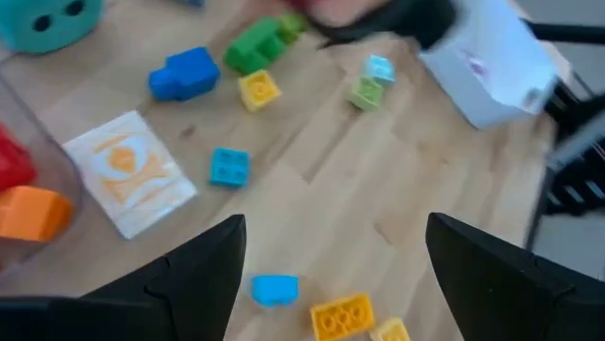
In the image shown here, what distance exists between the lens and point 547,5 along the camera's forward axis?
240.8 centimetres

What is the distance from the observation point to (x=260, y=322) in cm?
30.3

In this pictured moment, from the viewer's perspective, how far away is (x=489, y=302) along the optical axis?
2.94 inches

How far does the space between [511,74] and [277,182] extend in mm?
424

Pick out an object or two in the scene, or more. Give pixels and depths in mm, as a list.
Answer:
- picture card [133, 171]: 274 mm

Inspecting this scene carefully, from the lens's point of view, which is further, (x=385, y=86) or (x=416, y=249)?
(x=385, y=86)

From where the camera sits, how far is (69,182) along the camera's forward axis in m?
0.270

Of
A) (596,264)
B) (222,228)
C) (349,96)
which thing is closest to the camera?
(222,228)

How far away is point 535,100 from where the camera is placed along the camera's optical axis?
461 millimetres

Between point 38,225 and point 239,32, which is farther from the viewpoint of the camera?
point 239,32

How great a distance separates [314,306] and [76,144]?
0.248 m

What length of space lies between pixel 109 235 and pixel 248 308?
0.443 ft

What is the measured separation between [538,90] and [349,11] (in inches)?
11.96

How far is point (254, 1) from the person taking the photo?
389 millimetres

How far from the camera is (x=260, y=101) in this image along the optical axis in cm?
34.0

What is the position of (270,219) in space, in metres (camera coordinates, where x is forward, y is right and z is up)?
(0.331, -0.031, -0.049)

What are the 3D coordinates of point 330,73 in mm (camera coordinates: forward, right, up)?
(409, 36, 120)

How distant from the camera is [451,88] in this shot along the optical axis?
18.71 inches
